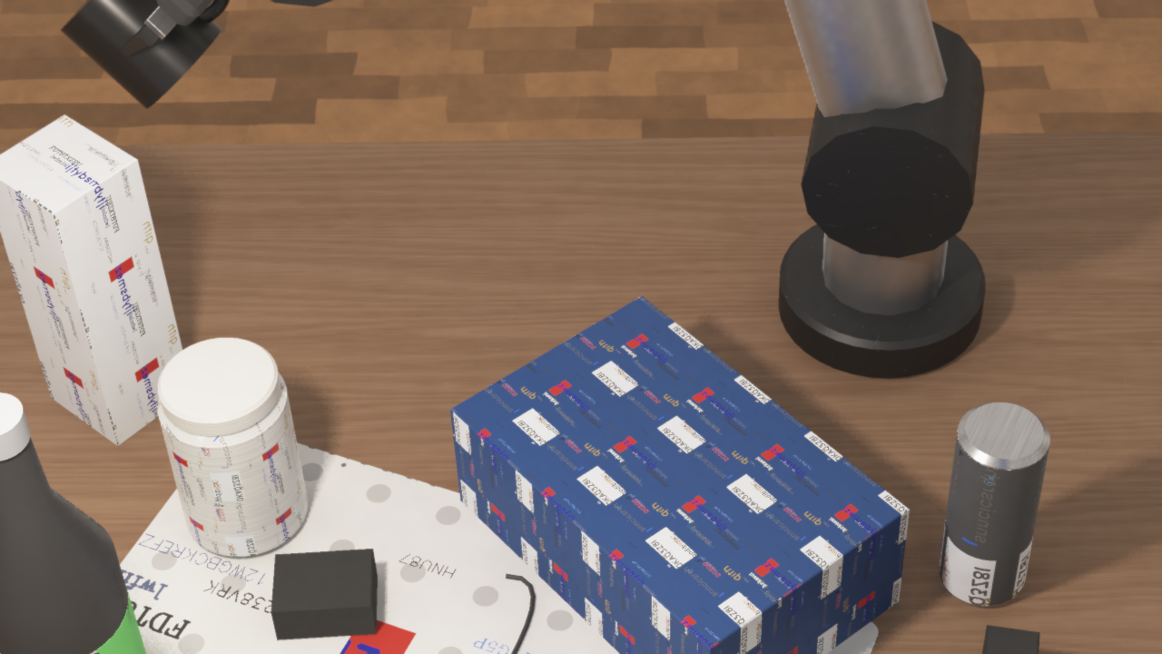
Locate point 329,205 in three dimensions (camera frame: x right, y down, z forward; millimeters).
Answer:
(-191, -92, 1572)

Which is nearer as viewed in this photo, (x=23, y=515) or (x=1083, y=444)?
(x=23, y=515)

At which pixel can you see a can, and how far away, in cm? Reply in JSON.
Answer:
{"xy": [993, 502], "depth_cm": 120.7}

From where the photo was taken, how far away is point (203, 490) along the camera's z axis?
1278 mm

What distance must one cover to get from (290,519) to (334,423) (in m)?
0.11

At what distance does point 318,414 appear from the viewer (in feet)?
4.64

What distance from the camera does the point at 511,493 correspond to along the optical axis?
1.28 metres

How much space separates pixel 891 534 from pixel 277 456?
37.7 cm

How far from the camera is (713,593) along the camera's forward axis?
46.49 inches

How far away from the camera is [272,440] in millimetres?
1268

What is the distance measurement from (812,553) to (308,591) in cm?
31.0

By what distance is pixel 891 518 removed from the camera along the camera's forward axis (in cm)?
121.6

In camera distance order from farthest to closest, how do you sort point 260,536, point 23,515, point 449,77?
point 449,77
point 260,536
point 23,515

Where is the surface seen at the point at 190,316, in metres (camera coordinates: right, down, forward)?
(-0.281, -0.007, 1.489)

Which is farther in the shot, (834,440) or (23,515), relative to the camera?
(834,440)

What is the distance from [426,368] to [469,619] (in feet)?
0.73

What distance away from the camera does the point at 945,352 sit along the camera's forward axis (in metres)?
1.41

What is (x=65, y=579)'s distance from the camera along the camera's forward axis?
3.466ft
